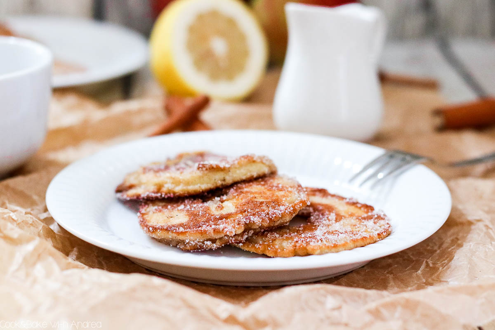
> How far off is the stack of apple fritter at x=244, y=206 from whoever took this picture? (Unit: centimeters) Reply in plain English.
Looking through the camera, the stack of apple fritter at x=244, y=206 is about 33.3 centimeters away.
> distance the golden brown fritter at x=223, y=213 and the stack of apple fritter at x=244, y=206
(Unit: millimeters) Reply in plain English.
The distance from the golden brown fritter at x=223, y=213 to the stack of apple fritter at x=244, y=206 is 10 millimeters.
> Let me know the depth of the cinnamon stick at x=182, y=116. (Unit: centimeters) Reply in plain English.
The depth of the cinnamon stick at x=182, y=116 is 49.6 centimeters.
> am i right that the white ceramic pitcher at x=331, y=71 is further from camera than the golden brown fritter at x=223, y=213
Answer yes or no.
Yes.
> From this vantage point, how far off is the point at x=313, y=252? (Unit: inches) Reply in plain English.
The distance between the lens and the point at x=313, y=252 is 12.6 inches.
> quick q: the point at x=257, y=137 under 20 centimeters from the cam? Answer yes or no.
No.
